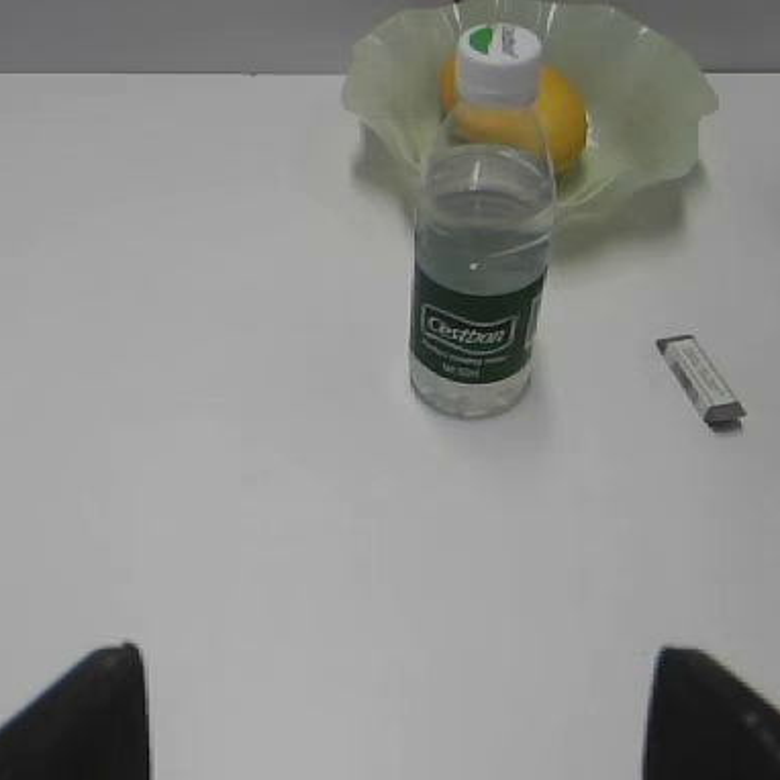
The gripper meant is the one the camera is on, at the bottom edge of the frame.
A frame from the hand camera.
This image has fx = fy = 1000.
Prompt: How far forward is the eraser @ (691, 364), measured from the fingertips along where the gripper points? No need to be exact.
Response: 376 mm

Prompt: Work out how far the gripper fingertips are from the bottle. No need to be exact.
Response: 310 mm

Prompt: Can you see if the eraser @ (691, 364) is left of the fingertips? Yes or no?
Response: no

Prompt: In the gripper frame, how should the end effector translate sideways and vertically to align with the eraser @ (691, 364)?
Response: right: 151 mm, down: 61 mm

